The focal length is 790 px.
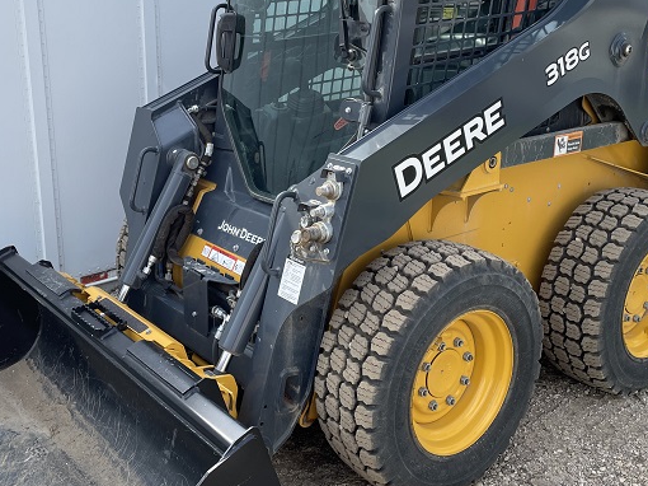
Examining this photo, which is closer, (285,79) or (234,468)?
(234,468)

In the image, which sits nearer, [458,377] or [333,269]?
[333,269]

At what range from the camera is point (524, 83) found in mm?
2845

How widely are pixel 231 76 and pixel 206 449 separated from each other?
5.40ft

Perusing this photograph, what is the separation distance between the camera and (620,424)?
3.48m

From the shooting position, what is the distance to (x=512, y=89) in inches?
111

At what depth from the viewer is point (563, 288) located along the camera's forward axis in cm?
337

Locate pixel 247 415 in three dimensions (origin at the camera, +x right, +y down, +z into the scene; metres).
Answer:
(-0.25, 0.56, 2.59)

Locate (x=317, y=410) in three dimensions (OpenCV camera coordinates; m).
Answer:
(-0.03, 0.56, 2.68)

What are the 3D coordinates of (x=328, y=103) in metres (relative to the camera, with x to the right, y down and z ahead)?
(0.02, -0.54, 3.03)

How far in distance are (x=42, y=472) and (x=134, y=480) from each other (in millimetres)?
356

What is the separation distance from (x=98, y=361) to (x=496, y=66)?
1.75 m

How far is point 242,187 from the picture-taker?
321cm

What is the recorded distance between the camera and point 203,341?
301 centimetres

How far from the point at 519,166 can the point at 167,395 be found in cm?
164

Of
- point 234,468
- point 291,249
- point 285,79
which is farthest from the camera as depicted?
point 285,79

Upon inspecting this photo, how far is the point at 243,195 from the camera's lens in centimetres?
319

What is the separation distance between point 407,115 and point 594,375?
1.57 metres

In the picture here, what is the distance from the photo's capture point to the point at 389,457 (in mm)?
2621

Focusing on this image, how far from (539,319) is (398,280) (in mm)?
688

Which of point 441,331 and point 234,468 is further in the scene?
point 441,331

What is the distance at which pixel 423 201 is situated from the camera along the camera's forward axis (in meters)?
2.66

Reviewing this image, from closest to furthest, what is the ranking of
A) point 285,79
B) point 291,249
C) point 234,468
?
1. point 234,468
2. point 291,249
3. point 285,79
